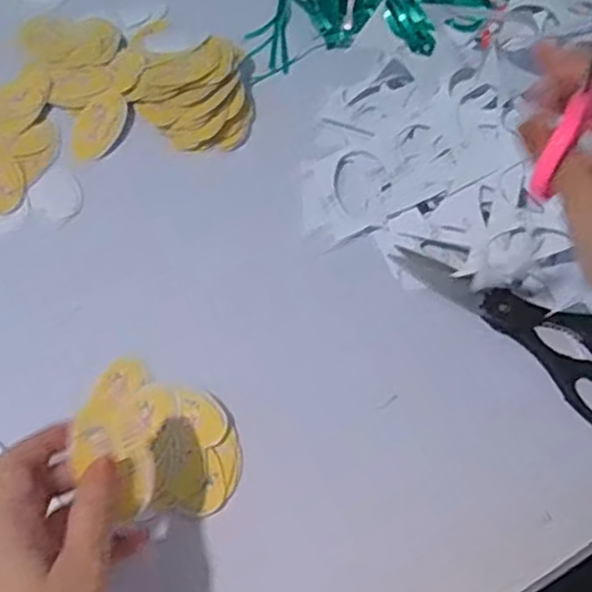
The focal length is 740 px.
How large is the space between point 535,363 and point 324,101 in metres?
0.270

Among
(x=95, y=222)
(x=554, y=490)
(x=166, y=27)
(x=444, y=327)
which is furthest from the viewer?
(x=166, y=27)

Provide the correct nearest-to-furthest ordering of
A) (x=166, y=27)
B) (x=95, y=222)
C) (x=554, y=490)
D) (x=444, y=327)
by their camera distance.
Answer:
1. (x=554, y=490)
2. (x=444, y=327)
3. (x=95, y=222)
4. (x=166, y=27)

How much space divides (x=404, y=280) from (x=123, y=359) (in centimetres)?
19.9

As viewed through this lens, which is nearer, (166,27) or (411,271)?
(411,271)

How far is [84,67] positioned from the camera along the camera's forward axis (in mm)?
622

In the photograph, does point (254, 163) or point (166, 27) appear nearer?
point (254, 163)

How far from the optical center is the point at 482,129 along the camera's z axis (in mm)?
535

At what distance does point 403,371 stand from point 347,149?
0.189 metres

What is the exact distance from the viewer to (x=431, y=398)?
47.5 centimetres

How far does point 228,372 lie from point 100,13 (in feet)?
1.264

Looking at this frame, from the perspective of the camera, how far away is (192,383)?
0.498m

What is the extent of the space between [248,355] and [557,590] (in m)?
0.772

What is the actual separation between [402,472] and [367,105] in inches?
11.38

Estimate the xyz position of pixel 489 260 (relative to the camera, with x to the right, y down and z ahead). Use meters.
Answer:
(0.131, -0.024, 0.502)

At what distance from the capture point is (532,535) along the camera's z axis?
0.446m

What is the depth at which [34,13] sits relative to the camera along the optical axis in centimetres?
67.1

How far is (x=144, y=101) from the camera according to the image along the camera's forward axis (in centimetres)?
60.2

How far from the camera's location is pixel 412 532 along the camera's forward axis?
469mm

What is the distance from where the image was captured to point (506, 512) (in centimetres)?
45.3

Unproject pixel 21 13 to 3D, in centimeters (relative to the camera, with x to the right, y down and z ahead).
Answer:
(-25.5, -26.2, 67.3)

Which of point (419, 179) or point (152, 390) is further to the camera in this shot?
point (419, 179)

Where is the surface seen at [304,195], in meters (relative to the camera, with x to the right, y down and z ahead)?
(0.006, -0.077, 0.561)
